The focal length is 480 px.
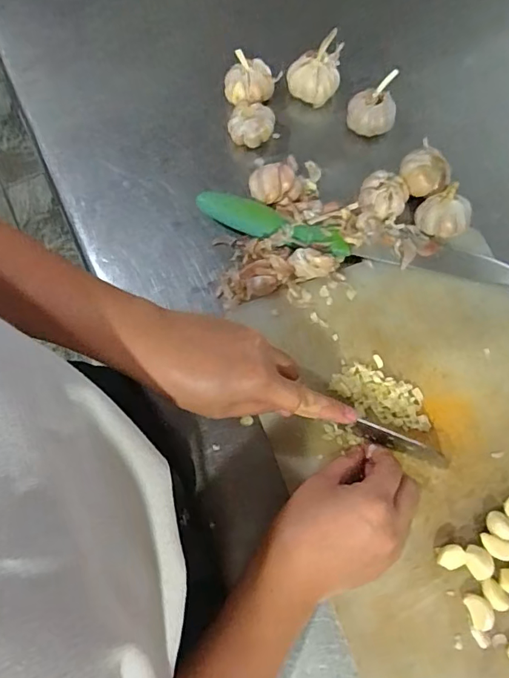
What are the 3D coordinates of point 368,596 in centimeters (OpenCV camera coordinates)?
(8.5, 19.4, 34.8)

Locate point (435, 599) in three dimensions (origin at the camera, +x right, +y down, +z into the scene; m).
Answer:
(0.134, 0.195, 0.346)

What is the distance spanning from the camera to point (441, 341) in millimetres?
411

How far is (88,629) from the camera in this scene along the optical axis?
17.9cm

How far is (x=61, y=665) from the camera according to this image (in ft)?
0.539

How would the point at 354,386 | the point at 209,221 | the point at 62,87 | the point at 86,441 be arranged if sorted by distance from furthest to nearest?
the point at 62,87
the point at 209,221
the point at 354,386
the point at 86,441

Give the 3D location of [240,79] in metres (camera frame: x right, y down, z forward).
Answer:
(-0.014, -0.246, 0.466)

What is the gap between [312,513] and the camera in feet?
0.995

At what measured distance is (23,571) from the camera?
17.0 cm

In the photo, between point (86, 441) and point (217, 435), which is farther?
point (217, 435)

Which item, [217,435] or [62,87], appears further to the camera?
[62,87]

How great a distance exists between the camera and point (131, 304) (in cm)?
30.7

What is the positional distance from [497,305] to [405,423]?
14.0 cm

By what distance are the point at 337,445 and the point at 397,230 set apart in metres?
0.203

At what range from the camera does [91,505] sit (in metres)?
0.217

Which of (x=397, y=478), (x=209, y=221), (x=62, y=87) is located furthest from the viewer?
(x=62, y=87)

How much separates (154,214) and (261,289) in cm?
13.7

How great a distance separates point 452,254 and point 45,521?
38.8cm

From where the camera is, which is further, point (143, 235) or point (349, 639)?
point (143, 235)

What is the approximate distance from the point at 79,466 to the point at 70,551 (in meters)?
0.040

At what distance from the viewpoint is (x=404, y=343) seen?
0.408 m

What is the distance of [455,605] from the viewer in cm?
34.3

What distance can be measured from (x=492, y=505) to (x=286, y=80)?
1.407 feet
